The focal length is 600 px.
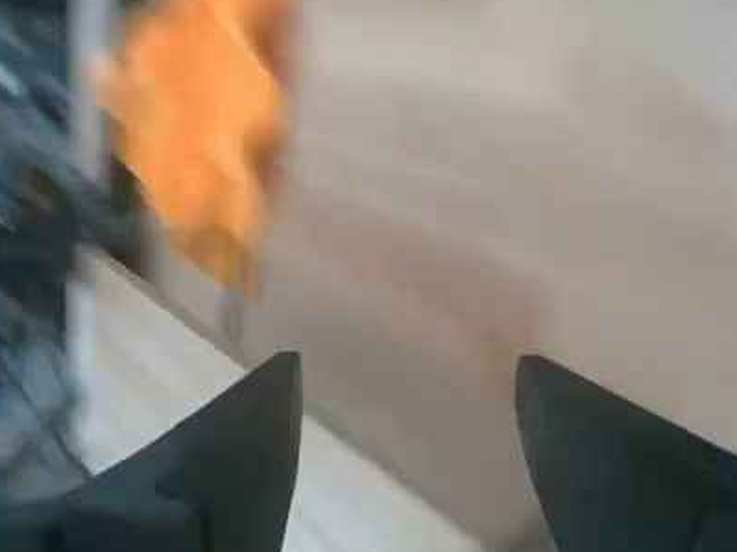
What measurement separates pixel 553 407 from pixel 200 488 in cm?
5.4

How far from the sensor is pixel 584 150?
0.344 meters

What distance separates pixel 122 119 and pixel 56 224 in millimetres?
132

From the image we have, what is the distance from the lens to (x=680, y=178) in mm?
309

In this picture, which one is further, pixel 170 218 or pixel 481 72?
pixel 170 218

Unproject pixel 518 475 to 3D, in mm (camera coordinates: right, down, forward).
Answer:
(96, 129, 386)

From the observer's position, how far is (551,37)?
356mm

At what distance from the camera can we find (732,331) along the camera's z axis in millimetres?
295

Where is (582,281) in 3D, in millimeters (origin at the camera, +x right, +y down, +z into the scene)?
(124, 3, 349)

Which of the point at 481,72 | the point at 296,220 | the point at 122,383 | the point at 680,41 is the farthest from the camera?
the point at 296,220

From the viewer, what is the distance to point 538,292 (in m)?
0.370

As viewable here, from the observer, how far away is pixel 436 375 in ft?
1.416

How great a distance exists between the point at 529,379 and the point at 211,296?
57.8 centimetres

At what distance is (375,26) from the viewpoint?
0.457 m

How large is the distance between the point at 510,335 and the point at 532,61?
0.168 m

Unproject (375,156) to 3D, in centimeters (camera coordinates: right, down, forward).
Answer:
(0.5, -9.2, 46.4)

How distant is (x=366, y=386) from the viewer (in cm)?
48.3

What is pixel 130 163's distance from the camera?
669mm

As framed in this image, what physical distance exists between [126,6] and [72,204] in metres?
0.248

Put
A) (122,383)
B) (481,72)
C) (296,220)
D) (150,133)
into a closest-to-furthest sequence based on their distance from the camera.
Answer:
1. (481,72)
2. (122,383)
3. (296,220)
4. (150,133)

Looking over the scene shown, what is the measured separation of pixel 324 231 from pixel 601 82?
252 millimetres

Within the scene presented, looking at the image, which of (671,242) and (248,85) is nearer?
(671,242)

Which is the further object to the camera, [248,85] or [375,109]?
[248,85]
